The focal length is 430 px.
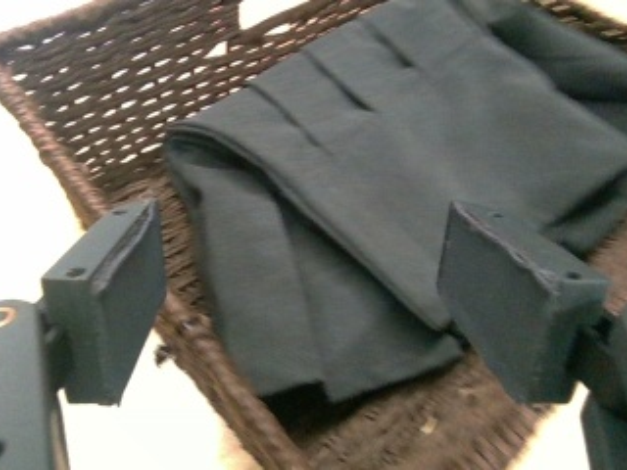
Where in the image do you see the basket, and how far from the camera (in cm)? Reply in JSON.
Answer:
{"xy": [85, 108], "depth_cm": 24.6}

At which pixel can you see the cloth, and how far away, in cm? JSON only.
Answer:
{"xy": [410, 138], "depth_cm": 27.6}

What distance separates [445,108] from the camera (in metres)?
0.293

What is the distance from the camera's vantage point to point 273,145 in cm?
25.4

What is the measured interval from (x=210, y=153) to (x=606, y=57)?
274 millimetres

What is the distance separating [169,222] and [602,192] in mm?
275

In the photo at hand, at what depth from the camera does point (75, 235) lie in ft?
0.885

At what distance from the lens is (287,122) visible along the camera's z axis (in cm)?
27.3

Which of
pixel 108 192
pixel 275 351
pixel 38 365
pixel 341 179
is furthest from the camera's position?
pixel 108 192

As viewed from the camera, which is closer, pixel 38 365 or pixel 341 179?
pixel 38 365

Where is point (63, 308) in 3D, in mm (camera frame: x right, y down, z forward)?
(-42, 12, 68)

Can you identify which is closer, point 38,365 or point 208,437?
point 38,365

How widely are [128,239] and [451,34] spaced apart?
0.305 meters

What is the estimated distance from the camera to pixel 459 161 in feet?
0.908

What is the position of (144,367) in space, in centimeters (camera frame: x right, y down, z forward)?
(-9.7, 7.5, 23.4)

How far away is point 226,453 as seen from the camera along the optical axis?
0.217 metres

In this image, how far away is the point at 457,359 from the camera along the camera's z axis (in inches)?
8.82

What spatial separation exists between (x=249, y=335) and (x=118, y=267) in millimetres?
133

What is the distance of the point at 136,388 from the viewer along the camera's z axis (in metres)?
0.227
